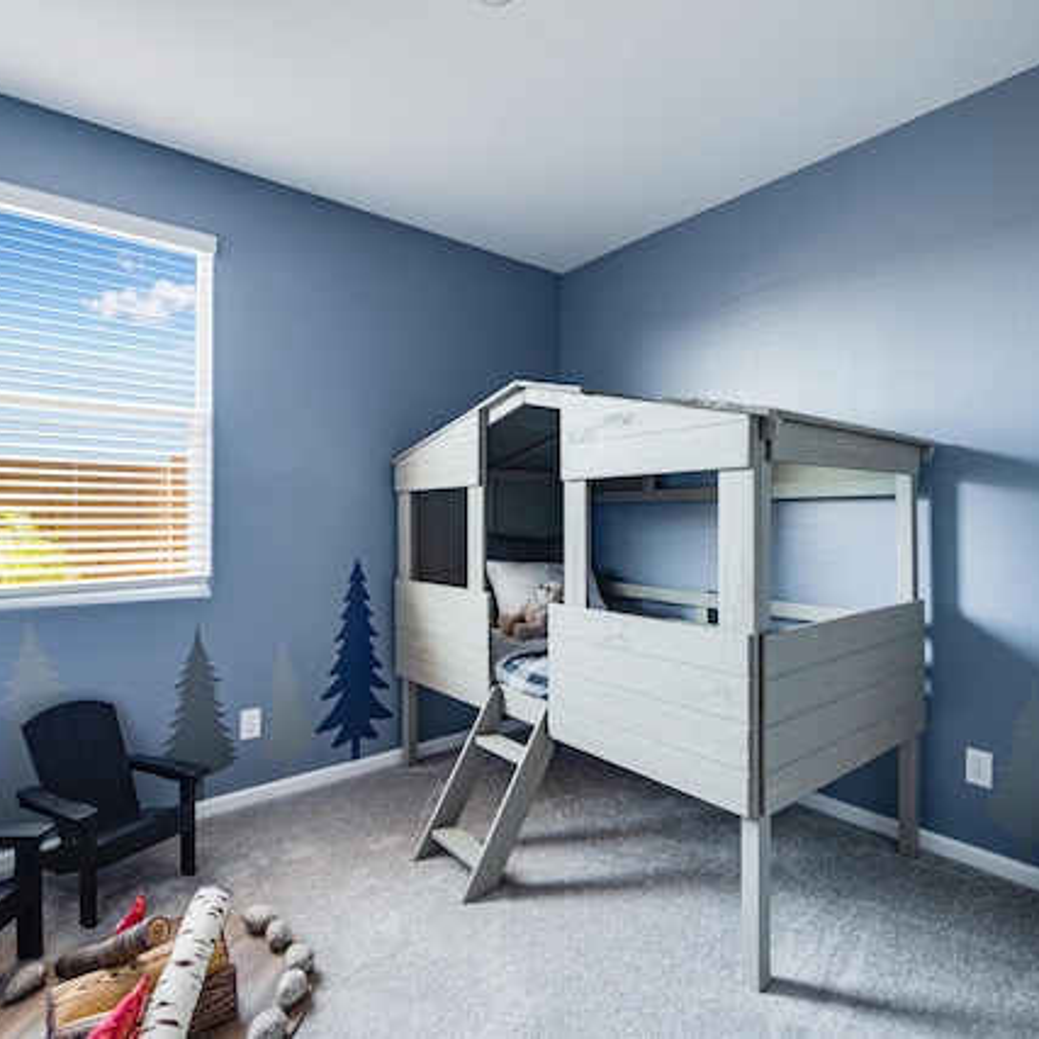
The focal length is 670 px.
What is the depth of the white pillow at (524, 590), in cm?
306.2
